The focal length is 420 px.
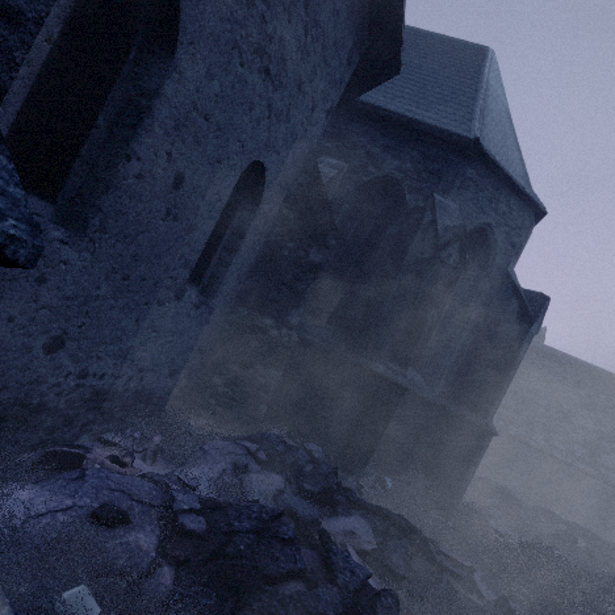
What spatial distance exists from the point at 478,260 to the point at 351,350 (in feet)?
12.6

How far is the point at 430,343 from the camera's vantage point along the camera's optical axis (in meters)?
10.2

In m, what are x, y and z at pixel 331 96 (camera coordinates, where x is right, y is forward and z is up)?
(0.37, 7.06, 3.45)

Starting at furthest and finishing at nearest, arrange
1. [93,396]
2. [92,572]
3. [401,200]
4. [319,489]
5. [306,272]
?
[401,200] > [306,272] > [319,489] > [93,396] > [92,572]

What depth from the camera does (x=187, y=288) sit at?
5266 millimetres

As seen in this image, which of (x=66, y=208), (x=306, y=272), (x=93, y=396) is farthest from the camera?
(x=306, y=272)

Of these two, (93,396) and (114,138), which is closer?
(114,138)

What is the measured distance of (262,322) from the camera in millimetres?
6967

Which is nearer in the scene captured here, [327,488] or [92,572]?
[92,572]

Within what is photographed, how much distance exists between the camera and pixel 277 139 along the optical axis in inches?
232

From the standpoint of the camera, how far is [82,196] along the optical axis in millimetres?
3362

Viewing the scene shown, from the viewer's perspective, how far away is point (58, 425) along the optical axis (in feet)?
13.1

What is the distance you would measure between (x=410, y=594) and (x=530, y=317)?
7.13 meters

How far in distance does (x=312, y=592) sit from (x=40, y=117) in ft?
12.3

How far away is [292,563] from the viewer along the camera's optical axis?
302 centimetres

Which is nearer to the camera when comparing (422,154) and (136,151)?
(136,151)

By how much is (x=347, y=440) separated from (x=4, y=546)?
18.6 feet

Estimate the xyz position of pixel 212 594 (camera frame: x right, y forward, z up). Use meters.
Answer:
(-0.64, 2.70, -1.92)

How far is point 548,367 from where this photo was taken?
1030 inches

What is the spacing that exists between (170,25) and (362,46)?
4.94 metres

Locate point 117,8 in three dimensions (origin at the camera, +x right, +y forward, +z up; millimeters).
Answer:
(-1382, 3007, 2162)

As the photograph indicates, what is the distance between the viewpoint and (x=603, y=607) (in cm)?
767

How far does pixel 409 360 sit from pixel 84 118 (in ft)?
20.7
